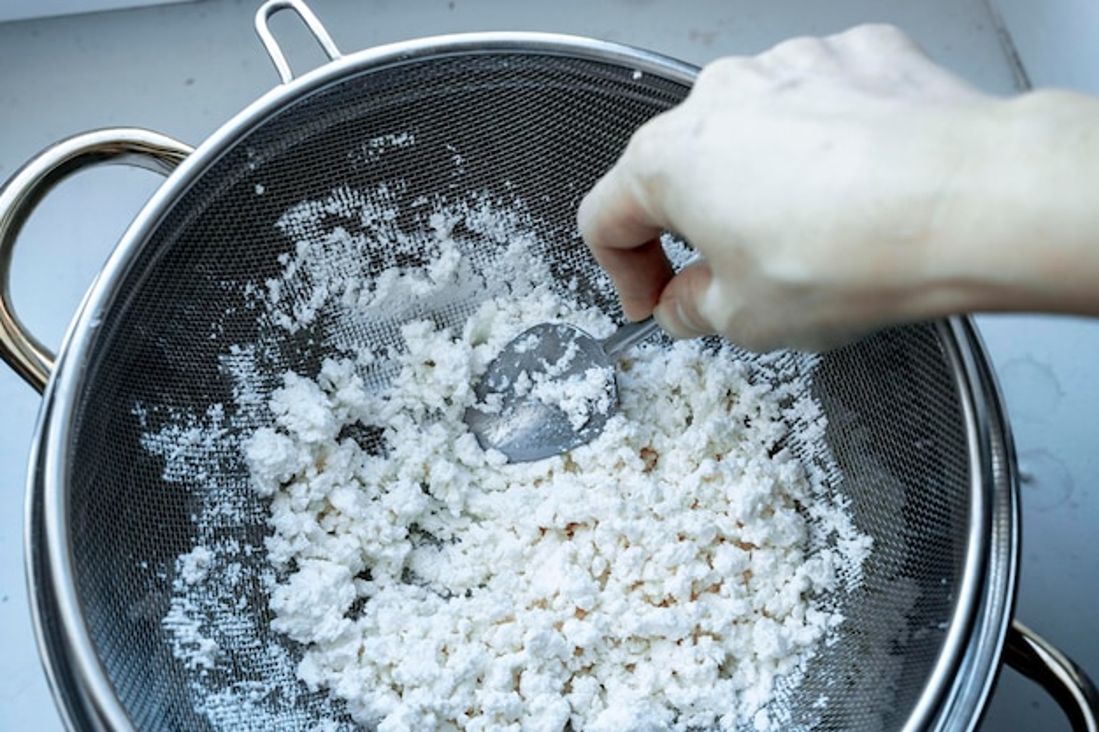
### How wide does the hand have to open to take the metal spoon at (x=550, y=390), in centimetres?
2.9 cm

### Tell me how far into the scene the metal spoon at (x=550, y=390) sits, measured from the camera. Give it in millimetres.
371 mm

